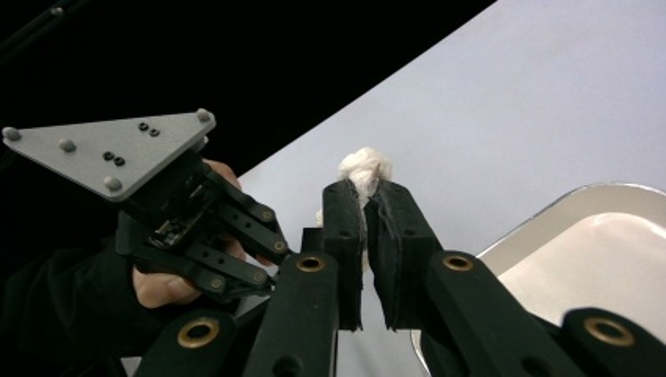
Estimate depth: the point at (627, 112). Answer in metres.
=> 0.238 m
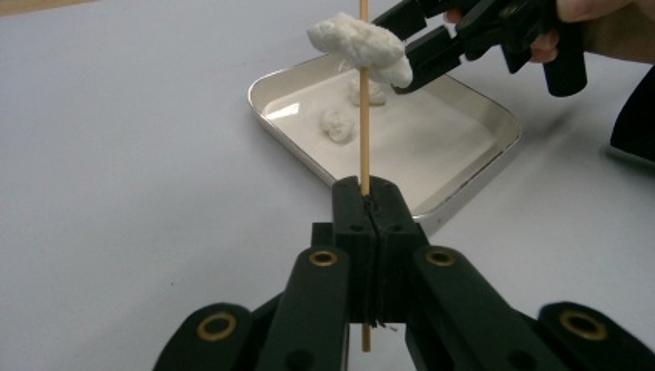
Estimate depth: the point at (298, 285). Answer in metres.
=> 0.062 m
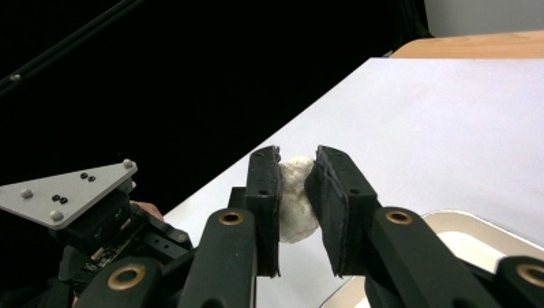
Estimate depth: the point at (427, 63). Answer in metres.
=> 0.444 m
